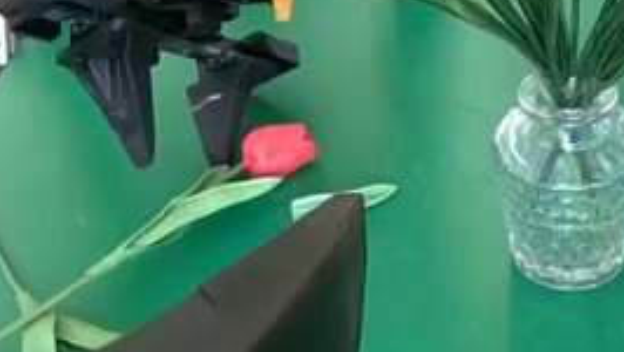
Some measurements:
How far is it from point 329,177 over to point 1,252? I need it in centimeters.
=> around 20.0 centimeters
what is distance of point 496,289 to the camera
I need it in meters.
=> around 0.393 meters
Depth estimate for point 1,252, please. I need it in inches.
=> around 19.6 inches
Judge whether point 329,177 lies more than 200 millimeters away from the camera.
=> yes
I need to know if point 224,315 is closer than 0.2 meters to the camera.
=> yes
